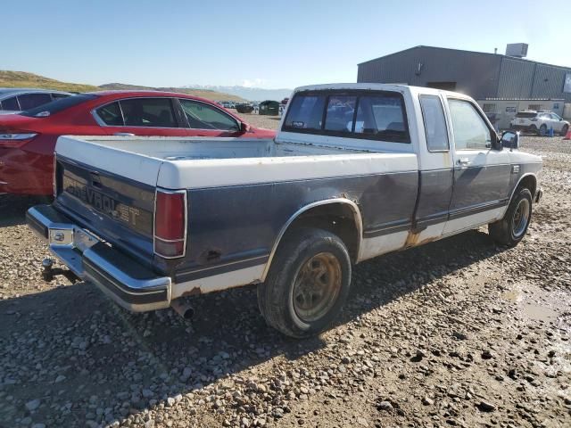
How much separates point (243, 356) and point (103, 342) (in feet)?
3.27

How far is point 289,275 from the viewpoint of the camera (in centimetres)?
301

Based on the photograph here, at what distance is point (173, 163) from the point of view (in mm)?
2361

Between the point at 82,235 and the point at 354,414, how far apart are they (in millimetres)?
2148

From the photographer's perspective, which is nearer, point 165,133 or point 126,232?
point 126,232

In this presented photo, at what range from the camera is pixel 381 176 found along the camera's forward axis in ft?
11.4

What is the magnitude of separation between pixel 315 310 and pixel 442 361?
0.98m

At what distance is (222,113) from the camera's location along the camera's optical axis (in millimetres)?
6727

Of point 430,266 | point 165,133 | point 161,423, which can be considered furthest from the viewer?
point 165,133

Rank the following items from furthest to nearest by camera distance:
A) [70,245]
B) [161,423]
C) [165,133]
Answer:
[165,133]
[70,245]
[161,423]

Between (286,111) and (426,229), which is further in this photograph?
(286,111)

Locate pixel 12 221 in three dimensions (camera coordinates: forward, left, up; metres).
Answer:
(5.54, 3.44, -0.10)

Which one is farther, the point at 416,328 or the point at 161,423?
the point at 416,328

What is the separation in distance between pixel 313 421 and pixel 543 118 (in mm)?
30994

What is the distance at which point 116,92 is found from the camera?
19.7 feet

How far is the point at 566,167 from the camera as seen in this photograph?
45.6ft

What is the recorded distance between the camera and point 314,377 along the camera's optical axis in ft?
9.52

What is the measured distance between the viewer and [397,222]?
12.4 ft

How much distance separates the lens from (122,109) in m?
5.80

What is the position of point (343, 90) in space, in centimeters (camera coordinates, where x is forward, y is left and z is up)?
(455, -60, 128)

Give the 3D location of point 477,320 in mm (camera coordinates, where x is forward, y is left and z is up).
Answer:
(3840, -1681, -932)

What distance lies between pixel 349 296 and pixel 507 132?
291 centimetres

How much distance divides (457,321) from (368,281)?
96 cm
